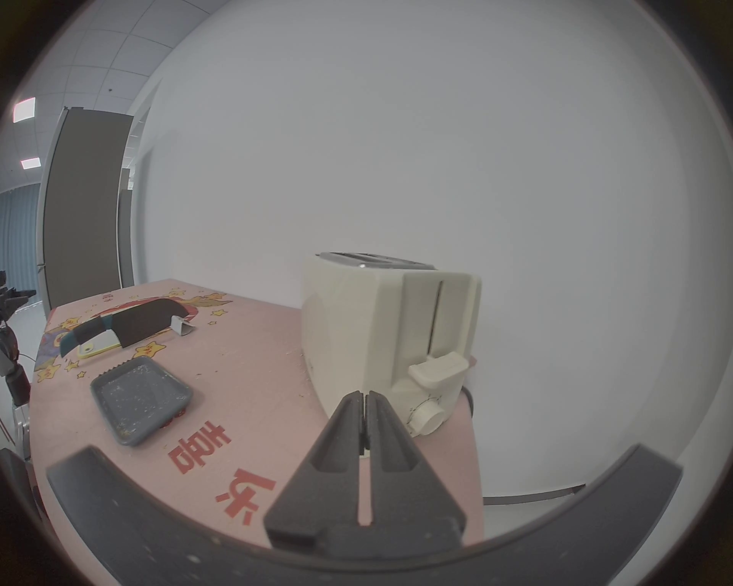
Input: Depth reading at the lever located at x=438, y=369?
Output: Approx. 13.3 cm.
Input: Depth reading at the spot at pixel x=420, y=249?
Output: Approx. 38.6 cm.
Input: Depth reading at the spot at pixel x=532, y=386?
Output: Approx. 35.8 cm.
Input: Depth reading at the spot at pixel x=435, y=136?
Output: Approx. 33.2 cm.
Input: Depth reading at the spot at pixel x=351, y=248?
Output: Approx. 42.9 cm.
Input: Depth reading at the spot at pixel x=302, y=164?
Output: Approx. 42.4 cm.
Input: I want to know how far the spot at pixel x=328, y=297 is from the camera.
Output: Approx. 16.1 cm.
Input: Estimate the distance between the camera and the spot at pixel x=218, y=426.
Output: Approx. 14.7 cm.
